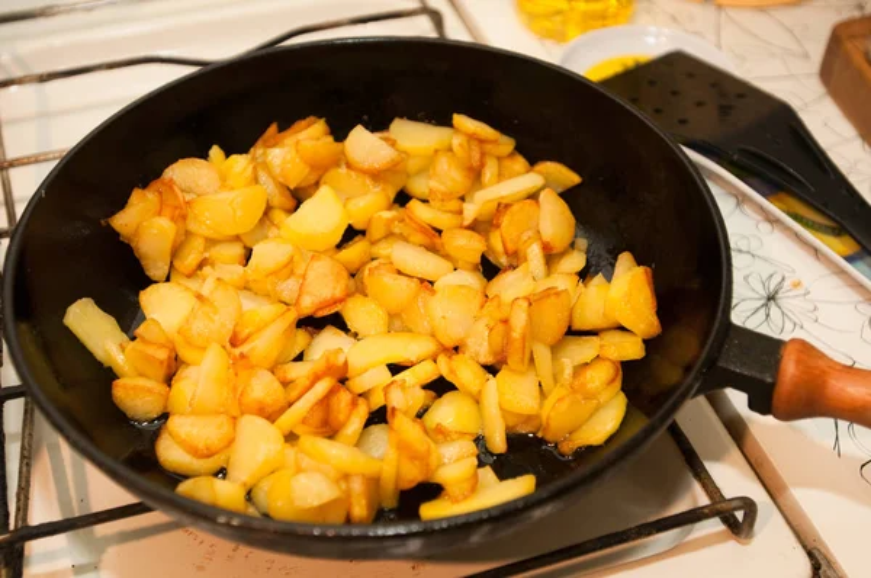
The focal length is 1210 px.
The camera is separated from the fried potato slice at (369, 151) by 51.9 cm.
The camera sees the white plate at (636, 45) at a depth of 62.5 cm.
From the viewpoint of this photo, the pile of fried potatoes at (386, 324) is 49.0 cm away.
